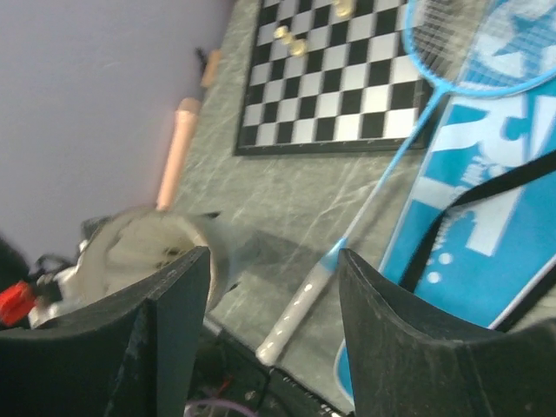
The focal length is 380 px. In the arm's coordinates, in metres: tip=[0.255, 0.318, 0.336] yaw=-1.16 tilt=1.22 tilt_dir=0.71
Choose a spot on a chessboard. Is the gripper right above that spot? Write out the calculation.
Chessboard: pixel (334, 100)
Going straight down, the gripper lands at: (472, 283)
Offset right in the picture ≈ -0.144 m
Offset up in the picture ≈ 0.251 m
Picture right, in the arm's axes = (cos(yaw), sin(yaw)) = (cos(-1.16), sin(-1.16)) = (0.399, -0.917)
Picture up, in the arm's axes = (-sin(yaw), cos(yaw)) = (0.917, 0.399)
Move = offset right · picture right + offset up · picture up = -0.144 · (0.399, -0.917) + 0.251 · (0.917, 0.399) = (0.173, 0.232) m
Target = tip + move = (0.255, 0.318) + (0.173, 0.232) = (0.428, 0.550) m
Length of the move = √(0.173² + 0.232²) = 0.289 m
Lined up (within 0.02 m)? 0.289 ≥ 0.02, so no
